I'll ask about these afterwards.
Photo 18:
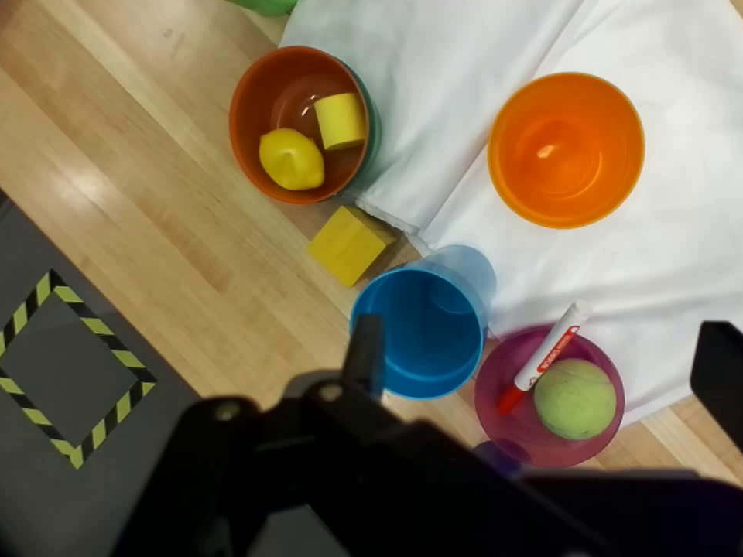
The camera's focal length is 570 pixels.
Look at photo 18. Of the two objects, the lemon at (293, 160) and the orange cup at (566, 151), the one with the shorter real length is the lemon.
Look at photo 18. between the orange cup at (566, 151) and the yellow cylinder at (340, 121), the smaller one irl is the yellow cylinder.
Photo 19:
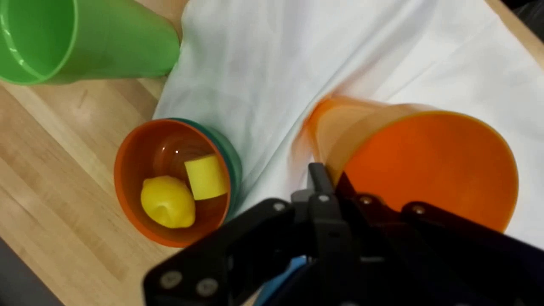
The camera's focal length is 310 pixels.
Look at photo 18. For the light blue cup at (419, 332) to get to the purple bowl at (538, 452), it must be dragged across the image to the right.
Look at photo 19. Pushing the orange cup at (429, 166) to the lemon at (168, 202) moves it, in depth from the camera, farther
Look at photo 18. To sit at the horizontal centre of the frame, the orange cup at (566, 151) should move left.
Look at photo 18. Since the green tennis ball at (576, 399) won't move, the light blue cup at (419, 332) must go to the right in the image to meet it.
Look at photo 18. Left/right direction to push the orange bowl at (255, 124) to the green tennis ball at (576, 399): right.
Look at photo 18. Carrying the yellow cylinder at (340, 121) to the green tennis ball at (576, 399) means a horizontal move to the right in the frame.
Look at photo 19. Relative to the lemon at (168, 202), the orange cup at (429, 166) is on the right in the image.
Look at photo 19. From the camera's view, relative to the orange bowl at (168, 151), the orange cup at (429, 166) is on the right.
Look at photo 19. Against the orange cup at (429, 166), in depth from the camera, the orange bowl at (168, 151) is farther.
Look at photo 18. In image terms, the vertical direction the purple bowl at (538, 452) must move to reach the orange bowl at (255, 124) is up.
